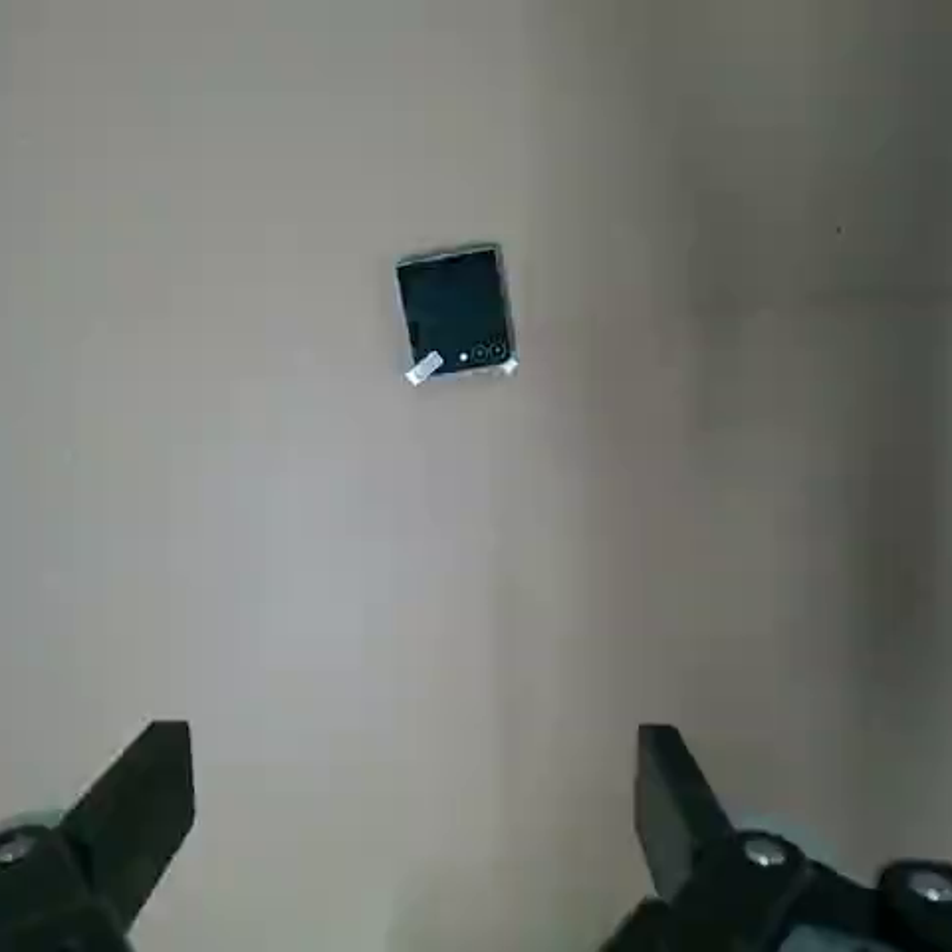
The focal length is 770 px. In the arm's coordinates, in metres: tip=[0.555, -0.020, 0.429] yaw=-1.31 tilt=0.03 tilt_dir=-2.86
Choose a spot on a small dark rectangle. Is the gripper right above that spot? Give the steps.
Small dark rectangle: pixel (449, 288)
Where the gripper would land: (457, 464)
Gap right in the image ≈ -0.005 m
Gap up in the image ≈ 0.129 m
Image right, in the arm's axes = (cos(yaw), sin(yaw)) = (cos(-1.31), sin(-1.31)) = (0.258, -0.966)
Image up, in the arm's axes = (-sin(yaw), cos(yaw)) = (0.966, 0.258)
Move = gap right × image right + gap up × image up = -0.005 × (0.258, -0.966) + 0.129 × (0.966, 0.258) = (0.123, 0.038) m
Goal = tip + move = (0.555, -0.020) + (0.123, 0.038) = (0.678, 0.018) m
Distance to move = √(0.123² + 0.038²) = 0.129 m
Lined up (within 0.02 m)? 0.129 ≥ 0.02, so no
